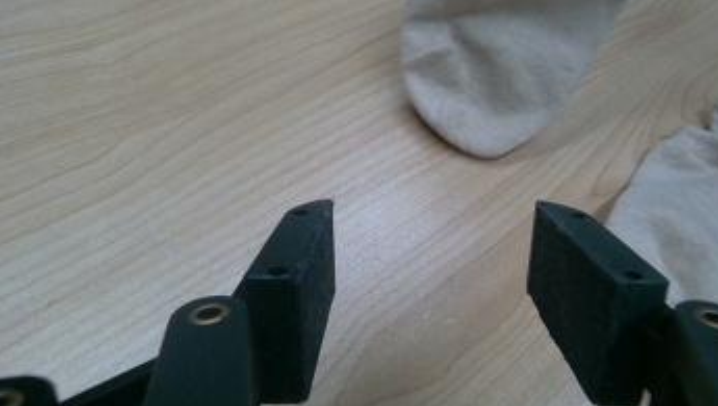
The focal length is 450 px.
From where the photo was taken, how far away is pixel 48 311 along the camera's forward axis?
14.1 centimetres

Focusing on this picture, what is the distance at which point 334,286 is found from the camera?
0.360ft

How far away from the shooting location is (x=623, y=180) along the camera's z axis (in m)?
0.181

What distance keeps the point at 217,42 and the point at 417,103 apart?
3.99 inches

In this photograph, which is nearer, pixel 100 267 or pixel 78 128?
pixel 100 267

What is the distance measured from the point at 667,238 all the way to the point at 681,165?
4.7 cm

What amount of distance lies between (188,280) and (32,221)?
0.193ft

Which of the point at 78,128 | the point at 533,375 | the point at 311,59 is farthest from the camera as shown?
the point at 311,59

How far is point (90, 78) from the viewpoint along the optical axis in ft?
0.655

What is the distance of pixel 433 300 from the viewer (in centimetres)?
14.8

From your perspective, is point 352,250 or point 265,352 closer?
point 265,352

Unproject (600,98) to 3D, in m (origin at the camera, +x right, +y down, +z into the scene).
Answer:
(0.116, -0.050, 0.209)

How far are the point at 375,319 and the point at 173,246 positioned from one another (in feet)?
0.236

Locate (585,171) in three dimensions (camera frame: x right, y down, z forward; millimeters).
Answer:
(95, -13, 183)

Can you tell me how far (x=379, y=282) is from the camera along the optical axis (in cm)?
15.1

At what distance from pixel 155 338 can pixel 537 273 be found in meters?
0.111

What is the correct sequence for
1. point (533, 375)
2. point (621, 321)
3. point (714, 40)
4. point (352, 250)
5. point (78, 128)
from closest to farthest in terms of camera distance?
point (621, 321) < point (533, 375) < point (352, 250) < point (78, 128) < point (714, 40)

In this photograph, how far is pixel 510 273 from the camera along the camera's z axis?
0.155 metres

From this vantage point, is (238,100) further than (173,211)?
Yes

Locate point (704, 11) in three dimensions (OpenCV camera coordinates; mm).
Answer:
(209, -116, 260)

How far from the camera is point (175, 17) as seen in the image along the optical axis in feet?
0.744

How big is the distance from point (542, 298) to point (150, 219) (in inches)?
5.14

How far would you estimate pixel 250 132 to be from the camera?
0.186 metres
